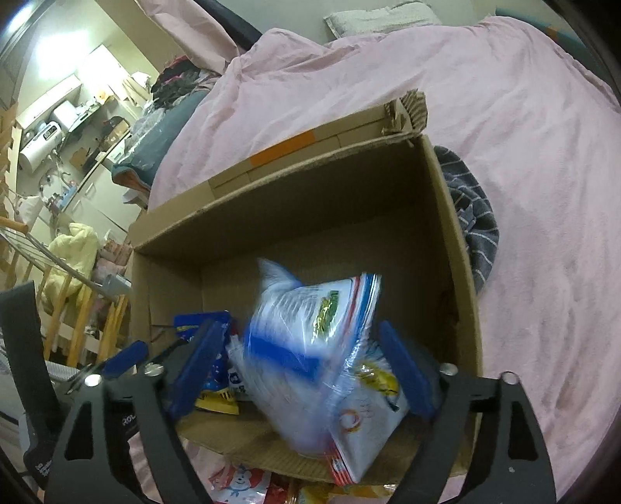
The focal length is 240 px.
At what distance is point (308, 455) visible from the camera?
11.5 centimetres

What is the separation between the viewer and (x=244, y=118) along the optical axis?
523 mm

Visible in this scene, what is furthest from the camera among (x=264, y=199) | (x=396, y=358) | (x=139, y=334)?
(x=139, y=334)

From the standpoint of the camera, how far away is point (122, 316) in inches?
45.34

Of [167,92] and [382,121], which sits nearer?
[382,121]

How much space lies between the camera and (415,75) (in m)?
0.368

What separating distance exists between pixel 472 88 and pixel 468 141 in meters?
0.189

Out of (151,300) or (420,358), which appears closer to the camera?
(420,358)

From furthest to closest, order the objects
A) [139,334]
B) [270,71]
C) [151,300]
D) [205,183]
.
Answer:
[270,71], [205,183], [151,300], [139,334]

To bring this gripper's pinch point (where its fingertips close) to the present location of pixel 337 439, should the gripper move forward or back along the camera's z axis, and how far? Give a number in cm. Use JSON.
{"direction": "back", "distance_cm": 2.2}

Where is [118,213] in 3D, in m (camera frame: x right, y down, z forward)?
(-1.907, -0.465, 1.952)

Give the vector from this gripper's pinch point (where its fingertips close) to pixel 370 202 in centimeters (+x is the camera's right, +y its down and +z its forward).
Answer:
(5.2, -7.9, 4.5)

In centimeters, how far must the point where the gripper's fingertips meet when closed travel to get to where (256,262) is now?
14.2

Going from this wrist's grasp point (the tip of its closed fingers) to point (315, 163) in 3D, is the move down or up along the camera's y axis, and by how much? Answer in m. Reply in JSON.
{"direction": "up", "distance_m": 0.089}

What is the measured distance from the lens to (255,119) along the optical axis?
520mm

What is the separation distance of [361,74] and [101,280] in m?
2.267

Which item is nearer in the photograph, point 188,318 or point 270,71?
point 188,318

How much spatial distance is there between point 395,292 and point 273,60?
0.849m

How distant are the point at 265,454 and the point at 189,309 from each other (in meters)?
0.198

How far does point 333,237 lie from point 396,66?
589mm

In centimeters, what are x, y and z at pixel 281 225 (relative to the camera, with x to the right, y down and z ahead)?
(-1.6, -2.8, 20.5)

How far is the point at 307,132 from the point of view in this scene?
28.1 centimetres

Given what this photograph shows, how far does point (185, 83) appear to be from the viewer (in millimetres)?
628

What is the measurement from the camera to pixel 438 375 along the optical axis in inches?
2.65

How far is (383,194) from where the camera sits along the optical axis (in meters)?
0.163

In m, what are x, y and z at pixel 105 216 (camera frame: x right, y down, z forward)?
(-1.967, -0.419, 1.790)

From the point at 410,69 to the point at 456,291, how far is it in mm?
606
